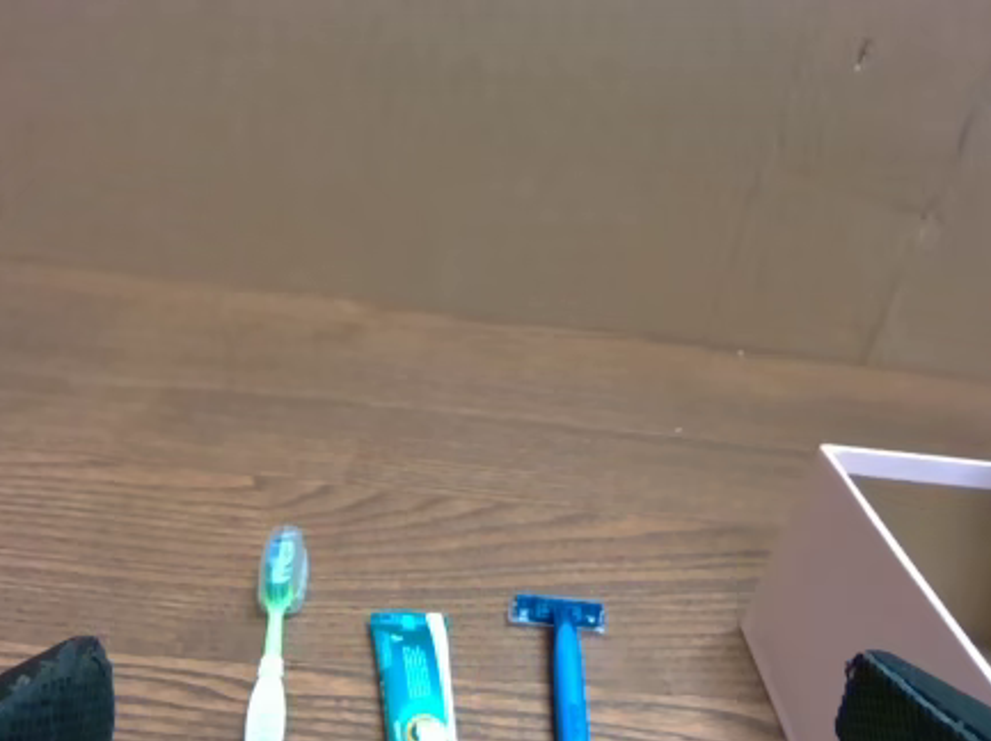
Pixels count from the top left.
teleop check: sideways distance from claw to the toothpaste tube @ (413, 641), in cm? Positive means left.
2.8
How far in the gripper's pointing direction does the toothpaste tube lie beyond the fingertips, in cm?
15.9
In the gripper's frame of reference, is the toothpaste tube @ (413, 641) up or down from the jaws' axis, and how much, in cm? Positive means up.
-14.3
